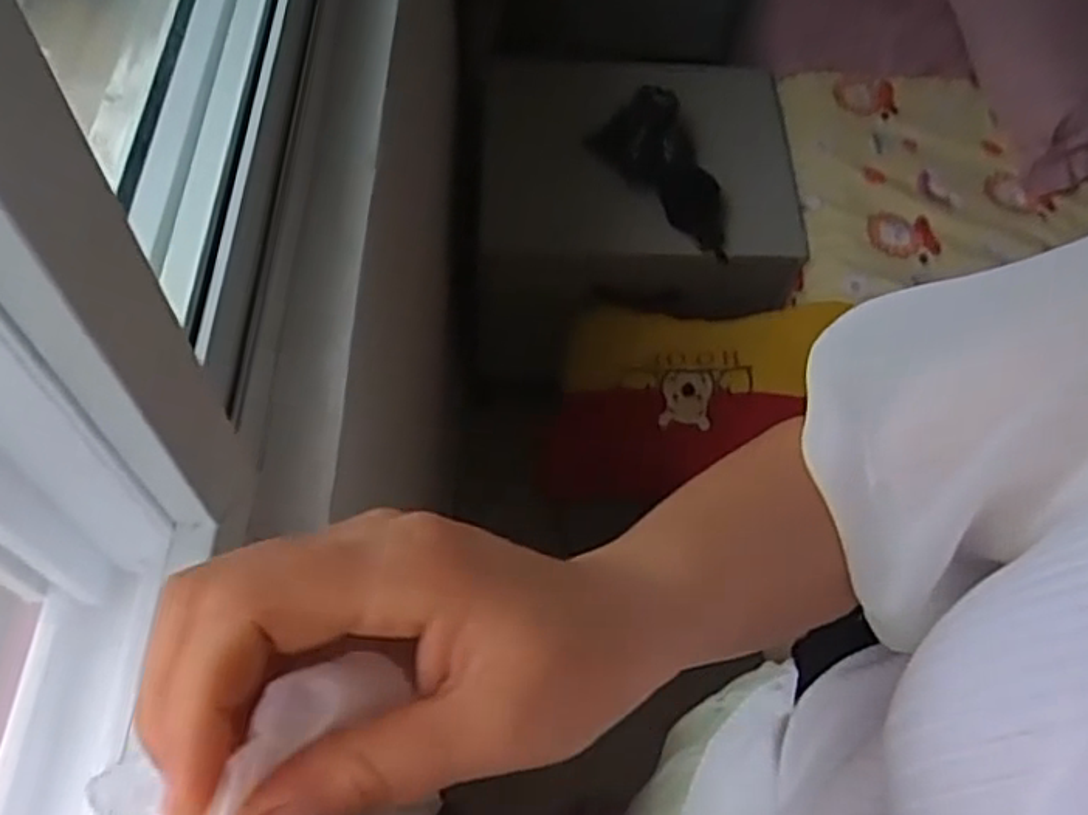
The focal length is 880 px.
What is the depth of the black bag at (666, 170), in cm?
127.1
